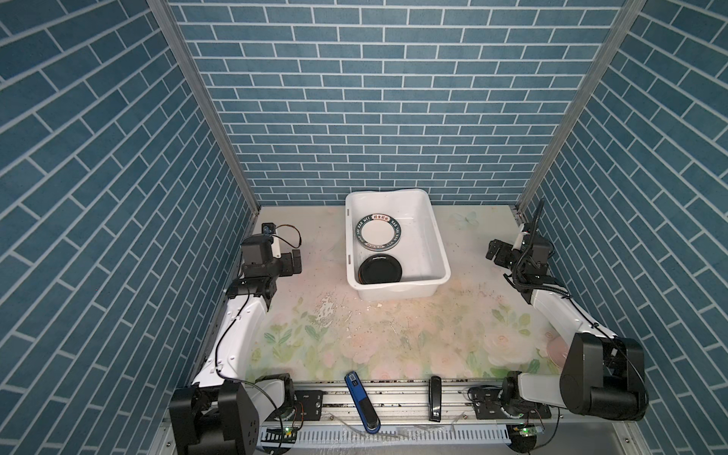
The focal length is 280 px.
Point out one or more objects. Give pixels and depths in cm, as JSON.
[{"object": "green rimmed white plate", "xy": [376, 232], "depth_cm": 111.7}, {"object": "black handheld device", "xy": [435, 384], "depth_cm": 75.0}, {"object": "blue handheld tool", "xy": [370, 421], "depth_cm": 68.0}]
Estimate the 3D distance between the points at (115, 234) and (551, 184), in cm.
133.2
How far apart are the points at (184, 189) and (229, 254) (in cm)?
32.8
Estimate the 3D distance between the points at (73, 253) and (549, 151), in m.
1.36
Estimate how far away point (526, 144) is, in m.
1.04
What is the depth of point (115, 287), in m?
0.60
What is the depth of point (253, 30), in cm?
76.3
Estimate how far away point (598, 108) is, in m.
0.84
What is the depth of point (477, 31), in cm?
76.1
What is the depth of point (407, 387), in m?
0.80
